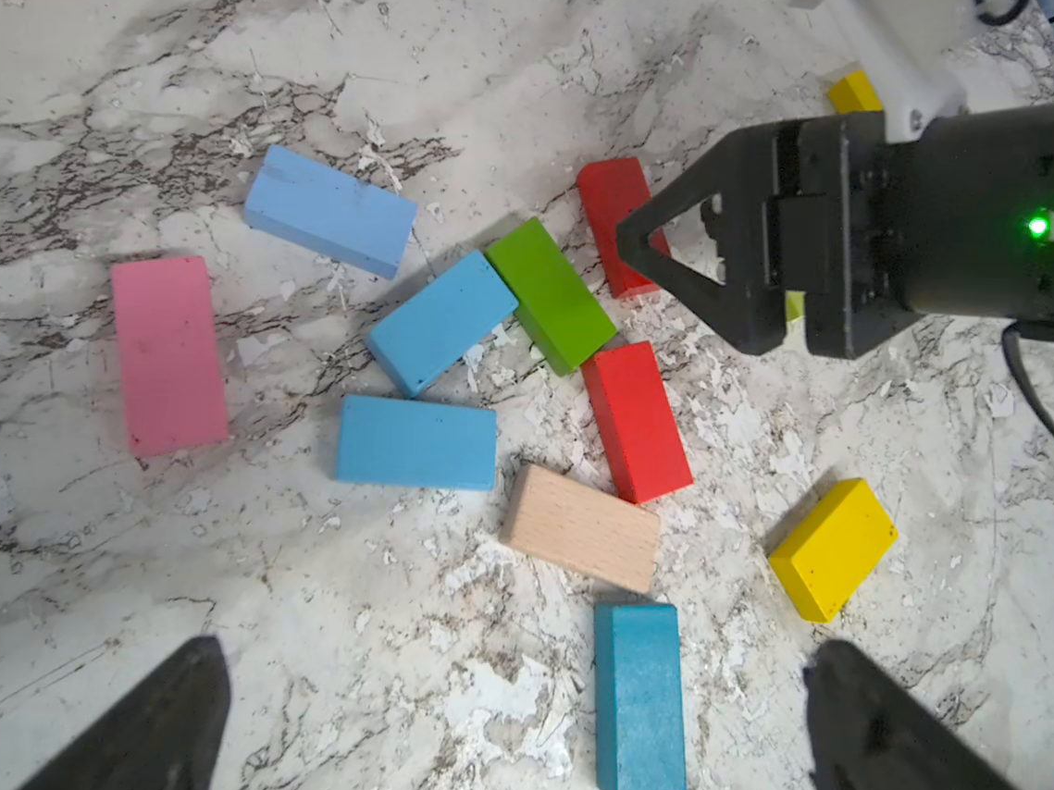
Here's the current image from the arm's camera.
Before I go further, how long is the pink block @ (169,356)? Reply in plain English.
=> It's about 6.1 cm long.
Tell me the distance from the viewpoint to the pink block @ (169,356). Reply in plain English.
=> That's 20.6 cm.
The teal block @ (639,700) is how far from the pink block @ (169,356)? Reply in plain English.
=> My estimate is 20.2 cm.
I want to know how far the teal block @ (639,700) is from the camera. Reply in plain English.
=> Estimated at 22.9 cm.
